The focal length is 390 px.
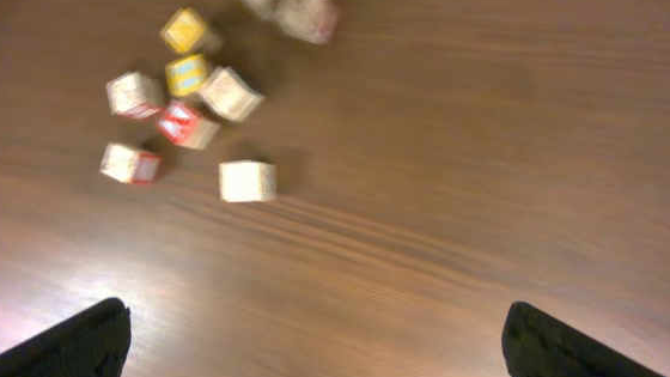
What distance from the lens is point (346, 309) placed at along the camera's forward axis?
0.315 m

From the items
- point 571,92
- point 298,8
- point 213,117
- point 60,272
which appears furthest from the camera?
point 60,272

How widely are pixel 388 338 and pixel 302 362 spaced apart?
7.5 cm

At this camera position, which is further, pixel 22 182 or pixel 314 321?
pixel 22 182

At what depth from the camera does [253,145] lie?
1.125ft

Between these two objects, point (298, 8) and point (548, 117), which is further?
point (298, 8)

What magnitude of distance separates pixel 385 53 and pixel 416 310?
205mm

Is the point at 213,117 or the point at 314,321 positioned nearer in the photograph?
the point at 314,321

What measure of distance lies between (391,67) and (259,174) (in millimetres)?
138

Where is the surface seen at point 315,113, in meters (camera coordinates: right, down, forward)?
(-0.017, -0.065, 0.329)

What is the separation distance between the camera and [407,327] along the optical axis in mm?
303

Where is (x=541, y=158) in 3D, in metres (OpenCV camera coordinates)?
(0.148, -0.022, 0.285)

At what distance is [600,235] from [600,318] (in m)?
0.056

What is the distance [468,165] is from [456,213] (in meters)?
0.037

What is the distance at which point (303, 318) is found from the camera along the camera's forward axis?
0.323 m

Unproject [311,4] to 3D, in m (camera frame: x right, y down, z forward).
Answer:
(-0.019, -0.147, 0.304)

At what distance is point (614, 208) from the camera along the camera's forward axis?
0.273 metres

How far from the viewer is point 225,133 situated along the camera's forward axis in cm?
35.1

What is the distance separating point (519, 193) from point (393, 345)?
148 millimetres

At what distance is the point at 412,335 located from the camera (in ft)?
0.988

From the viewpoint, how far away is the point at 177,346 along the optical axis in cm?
35.3

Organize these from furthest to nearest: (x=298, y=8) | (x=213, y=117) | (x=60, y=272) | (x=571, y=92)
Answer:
(x=60, y=272), (x=213, y=117), (x=298, y=8), (x=571, y=92)

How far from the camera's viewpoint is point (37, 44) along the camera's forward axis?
417 millimetres
